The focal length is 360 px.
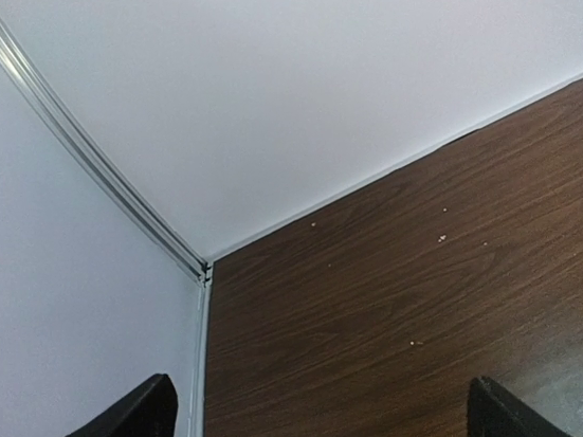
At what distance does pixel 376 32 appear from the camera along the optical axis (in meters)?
0.451

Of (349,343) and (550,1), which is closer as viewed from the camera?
(349,343)

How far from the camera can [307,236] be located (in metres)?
0.549

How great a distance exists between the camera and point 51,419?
26.5cm

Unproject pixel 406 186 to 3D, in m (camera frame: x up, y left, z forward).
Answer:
(0.047, -0.171, 0.508)

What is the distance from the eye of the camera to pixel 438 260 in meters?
0.390

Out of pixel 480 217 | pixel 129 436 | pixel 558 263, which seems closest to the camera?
pixel 129 436

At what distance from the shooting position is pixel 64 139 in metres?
0.470

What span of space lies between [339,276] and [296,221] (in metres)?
0.160

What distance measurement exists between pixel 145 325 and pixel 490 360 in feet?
1.468

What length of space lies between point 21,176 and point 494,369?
1.896 feet

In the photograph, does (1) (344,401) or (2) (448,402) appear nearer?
(2) (448,402)

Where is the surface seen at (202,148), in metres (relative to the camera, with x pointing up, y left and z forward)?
(0.109, 0.140, 0.541)

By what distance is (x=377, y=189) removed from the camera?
0.539 m

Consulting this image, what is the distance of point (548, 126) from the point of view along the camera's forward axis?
0.429 metres

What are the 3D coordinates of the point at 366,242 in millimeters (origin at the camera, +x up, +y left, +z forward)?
(-33, -102, 474)

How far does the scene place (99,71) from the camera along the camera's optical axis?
0.451 metres

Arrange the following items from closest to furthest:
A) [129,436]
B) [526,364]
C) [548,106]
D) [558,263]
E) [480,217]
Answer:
1. [129,436]
2. [526,364]
3. [558,263]
4. [480,217]
5. [548,106]

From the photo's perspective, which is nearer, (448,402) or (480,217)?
(448,402)

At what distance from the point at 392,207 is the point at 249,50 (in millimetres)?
302

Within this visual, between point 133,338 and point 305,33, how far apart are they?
1.588 feet

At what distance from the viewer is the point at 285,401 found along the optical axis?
0.363 metres

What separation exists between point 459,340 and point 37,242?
0.486m
